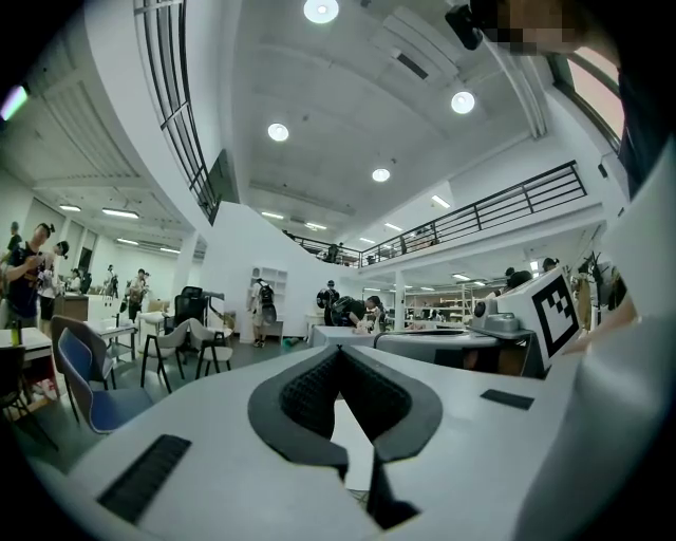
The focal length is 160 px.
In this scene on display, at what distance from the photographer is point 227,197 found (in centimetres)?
618.5

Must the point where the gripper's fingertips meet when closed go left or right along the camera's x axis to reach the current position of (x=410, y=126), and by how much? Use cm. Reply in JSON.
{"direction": "right", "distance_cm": 213.4}

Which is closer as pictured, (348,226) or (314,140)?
(314,140)

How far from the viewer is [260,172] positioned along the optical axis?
18.701 feet

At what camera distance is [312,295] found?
4801mm

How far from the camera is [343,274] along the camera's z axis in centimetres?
719.6

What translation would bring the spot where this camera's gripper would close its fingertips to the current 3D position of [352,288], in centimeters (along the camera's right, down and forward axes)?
(79.7, 106.2, 797.1)

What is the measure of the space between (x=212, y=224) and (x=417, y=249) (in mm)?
6381

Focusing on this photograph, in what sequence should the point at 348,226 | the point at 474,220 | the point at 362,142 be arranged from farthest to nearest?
the point at 348,226 > the point at 362,142 > the point at 474,220

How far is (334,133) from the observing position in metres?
4.081

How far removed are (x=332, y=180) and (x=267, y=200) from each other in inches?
145.58

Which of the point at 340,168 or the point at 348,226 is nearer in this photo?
the point at 340,168

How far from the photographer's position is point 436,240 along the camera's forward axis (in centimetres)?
465.7

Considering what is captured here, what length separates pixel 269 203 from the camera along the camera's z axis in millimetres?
7906

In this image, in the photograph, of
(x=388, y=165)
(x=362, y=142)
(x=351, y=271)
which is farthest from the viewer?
(x=351, y=271)

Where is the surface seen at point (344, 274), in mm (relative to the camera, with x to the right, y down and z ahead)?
(381, 320, 7224)

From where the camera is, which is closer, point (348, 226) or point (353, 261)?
point (353, 261)

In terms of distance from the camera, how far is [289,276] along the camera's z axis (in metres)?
4.535

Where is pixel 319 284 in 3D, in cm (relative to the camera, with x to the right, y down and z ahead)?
(-53.3, 55.7, 501.2)

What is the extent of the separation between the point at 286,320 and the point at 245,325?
115.5 cm

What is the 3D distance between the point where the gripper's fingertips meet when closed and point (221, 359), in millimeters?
2000

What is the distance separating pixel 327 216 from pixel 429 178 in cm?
548.6

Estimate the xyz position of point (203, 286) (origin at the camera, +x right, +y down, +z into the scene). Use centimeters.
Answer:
(-349.2, 52.1, 349.6)

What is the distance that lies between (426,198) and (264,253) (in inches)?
265.80

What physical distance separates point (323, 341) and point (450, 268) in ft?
16.356

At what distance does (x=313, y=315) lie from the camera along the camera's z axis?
457.3 centimetres

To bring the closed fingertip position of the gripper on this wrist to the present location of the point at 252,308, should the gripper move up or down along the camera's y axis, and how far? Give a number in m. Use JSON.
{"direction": "down", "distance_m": 0.970}
